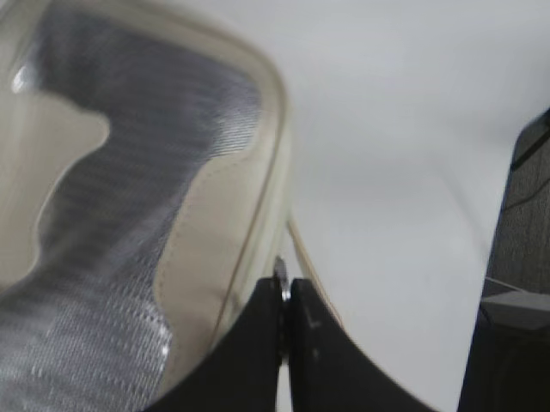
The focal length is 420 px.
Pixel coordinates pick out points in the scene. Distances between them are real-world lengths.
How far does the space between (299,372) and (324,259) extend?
0.585 ft

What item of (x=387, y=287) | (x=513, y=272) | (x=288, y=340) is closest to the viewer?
(x=288, y=340)

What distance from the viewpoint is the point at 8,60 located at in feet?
0.968

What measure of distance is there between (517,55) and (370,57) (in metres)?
0.112

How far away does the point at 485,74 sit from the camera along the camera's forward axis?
314 millimetres

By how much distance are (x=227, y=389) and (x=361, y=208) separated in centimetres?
21.7

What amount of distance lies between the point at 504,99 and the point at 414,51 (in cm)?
7.3

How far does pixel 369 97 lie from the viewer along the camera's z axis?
0.304 m

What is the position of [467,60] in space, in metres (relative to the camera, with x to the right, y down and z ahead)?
(0.141, -0.100, 0.318)

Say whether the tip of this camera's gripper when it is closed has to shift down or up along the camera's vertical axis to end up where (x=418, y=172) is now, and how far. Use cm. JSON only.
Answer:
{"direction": "up", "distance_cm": 4.7}

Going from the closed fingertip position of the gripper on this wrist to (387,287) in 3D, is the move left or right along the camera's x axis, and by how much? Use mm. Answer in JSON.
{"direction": "right", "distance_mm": 65}

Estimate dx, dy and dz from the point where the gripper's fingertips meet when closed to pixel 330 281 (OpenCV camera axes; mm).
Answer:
(30, 21, 136)

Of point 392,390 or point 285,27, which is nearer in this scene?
point 392,390

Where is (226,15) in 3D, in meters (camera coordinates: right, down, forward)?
(-0.039, -0.138, 0.326)

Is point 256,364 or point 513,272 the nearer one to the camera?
point 256,364

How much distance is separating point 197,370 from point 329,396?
0.077 ft

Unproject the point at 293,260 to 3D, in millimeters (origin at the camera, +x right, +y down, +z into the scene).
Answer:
(10, 41, 262)

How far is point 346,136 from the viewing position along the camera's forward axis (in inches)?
11.50

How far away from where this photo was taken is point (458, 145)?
0.293 m

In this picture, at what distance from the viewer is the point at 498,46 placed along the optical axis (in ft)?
1.060

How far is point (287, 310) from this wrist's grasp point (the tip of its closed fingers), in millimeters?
18

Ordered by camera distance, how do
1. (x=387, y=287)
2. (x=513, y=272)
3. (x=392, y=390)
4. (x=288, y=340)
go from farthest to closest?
1. (x=513, y=272)
2. (x=387, y=287)
3. (x=288, y=340)
4. (x=392, y=390)

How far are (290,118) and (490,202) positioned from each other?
0.474ft

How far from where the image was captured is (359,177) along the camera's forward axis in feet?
0.923

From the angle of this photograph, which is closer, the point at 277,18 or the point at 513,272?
the point at 277,18

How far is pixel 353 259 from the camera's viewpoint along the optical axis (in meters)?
0.262

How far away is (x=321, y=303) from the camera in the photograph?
0.328 ft
